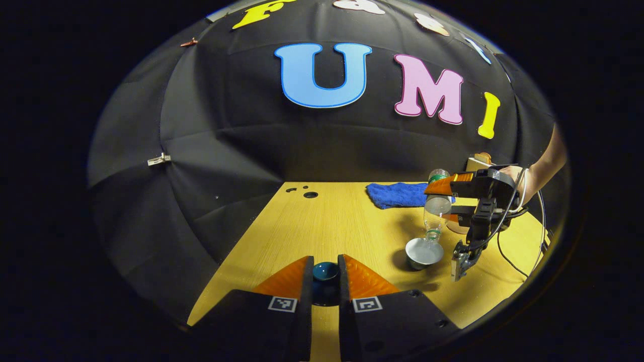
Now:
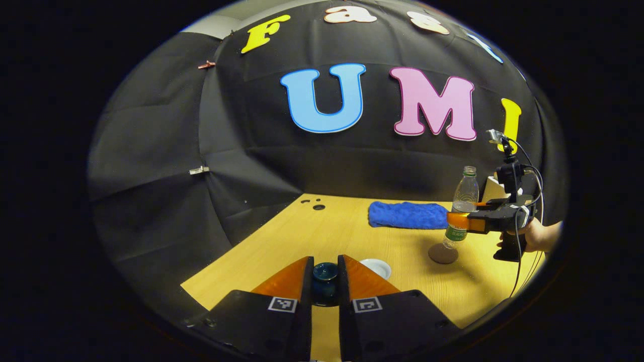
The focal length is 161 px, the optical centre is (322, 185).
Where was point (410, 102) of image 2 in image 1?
[410, 86]
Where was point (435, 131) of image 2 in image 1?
[430, 114]
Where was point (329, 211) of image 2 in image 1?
[325, 198]
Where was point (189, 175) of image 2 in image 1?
[147, 167]
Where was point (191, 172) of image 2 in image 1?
[149, 162]
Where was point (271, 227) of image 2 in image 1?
[265, 224]
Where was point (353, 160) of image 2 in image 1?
[349, 140]
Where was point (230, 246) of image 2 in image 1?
[206, 254]
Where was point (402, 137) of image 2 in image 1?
[401, 116]
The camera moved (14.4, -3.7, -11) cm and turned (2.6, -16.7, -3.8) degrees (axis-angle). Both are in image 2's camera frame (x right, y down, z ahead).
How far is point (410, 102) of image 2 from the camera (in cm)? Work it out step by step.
In image 1: (410, 86)
Lens distortion: too large to triangulate
Estimated depth ≈ 42.9 cm
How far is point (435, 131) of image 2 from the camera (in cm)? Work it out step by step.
In image 1: (430, 114)
Lens distortion: too large to triangulate
Estimated depth ≈ 45.2 cm
